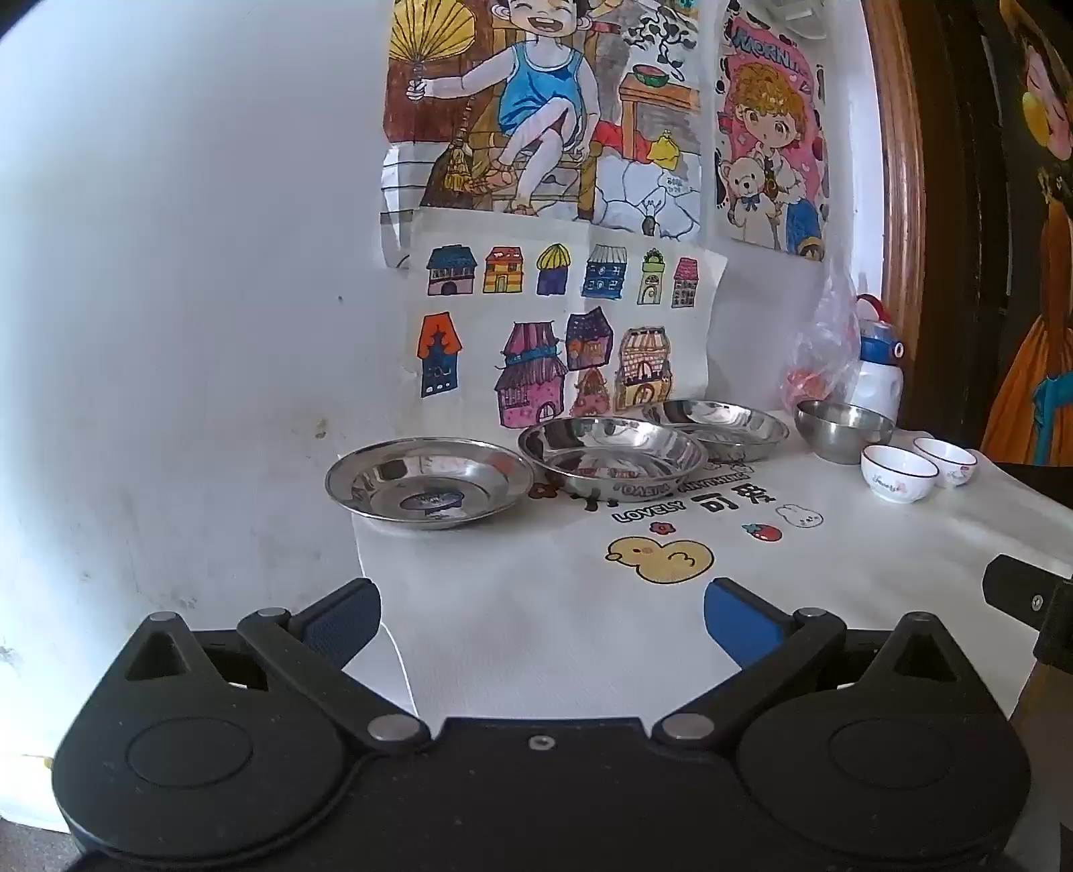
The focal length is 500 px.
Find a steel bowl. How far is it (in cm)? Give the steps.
Position in the image: (419, 482)
Edge pixels: (325, 483), (532, 483)
Size in pixels = 532 − 325 = 207 px
Physical size ≈ 15.1 cm
Distance = focal length × physical size ÷ size in pixels = 500 × 15.1 ÷ 207 = 36.5 cm
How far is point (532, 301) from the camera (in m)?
0.486
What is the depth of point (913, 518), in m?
0.362
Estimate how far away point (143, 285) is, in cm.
31.9
